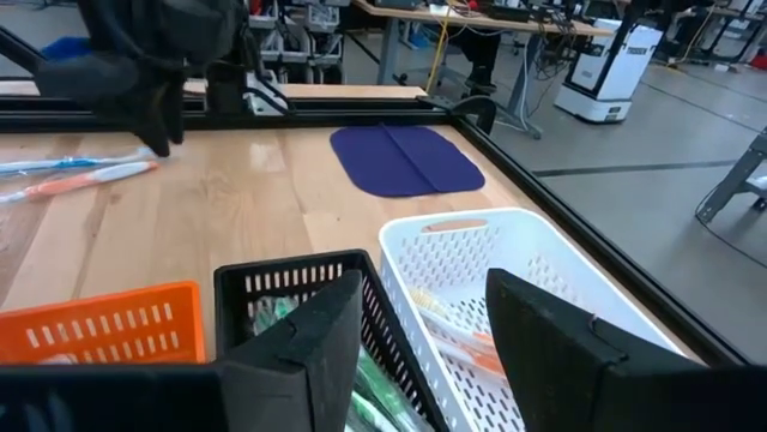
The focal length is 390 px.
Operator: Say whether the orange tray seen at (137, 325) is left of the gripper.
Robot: yes
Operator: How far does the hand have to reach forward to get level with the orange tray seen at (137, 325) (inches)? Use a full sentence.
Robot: Along where the gripper points, the separation between its tips and the orange tray seen at (137, 325) is 4.3 in.
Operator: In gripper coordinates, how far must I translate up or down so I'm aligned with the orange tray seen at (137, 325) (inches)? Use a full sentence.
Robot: The TCP, moving up or down in the tool frame to center on the orange tray seen at (137, 325), needs to go 3.8 in down.
